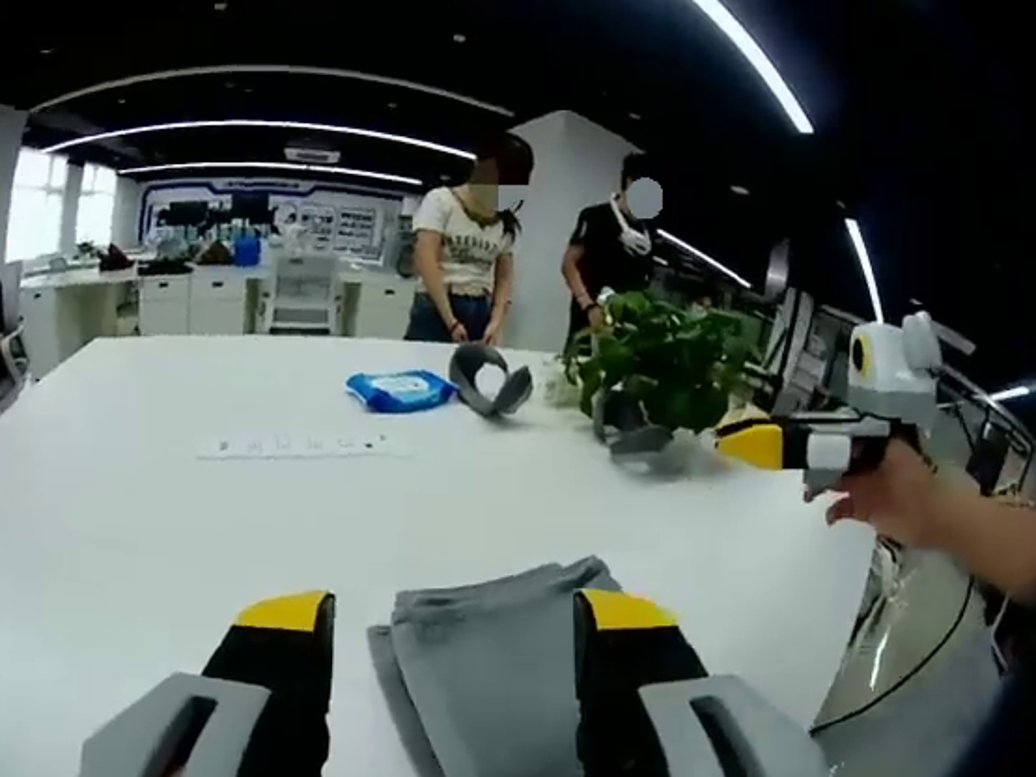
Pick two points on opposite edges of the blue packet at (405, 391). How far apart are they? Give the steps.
True size: about 19.5 cm
Edge pixels: (350, 391), (456, 391)
Apparent size = 456 - 350 = 106 px
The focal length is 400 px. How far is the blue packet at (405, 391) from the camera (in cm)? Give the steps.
Depth = focal length * true size / apparent size = 400 * 19.5 / 106 = 73.6 cm
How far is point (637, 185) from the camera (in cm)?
146.0
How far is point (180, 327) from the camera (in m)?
2.085
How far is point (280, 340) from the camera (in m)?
0.910
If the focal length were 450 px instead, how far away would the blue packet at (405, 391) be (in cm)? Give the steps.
Depth = focal length * true size / apparent size = 450 * 19.5 / 106 = 82.8 cm
